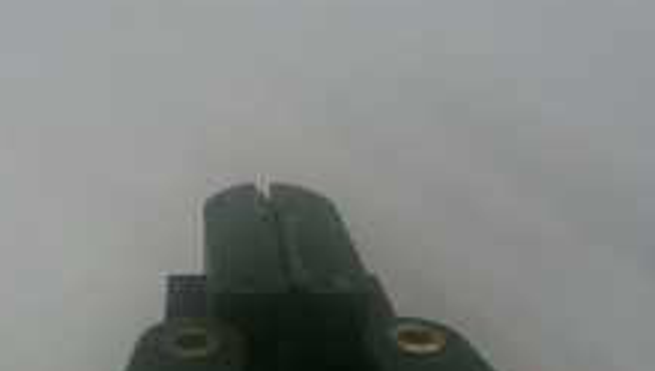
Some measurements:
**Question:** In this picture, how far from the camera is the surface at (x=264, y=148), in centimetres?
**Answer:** Around 16.3 cm

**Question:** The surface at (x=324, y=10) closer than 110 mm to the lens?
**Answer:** No

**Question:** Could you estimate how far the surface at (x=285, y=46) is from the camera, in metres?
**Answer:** Around 0.185 m

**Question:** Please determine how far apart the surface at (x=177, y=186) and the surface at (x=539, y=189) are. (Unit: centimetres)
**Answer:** Around 8.4 cm

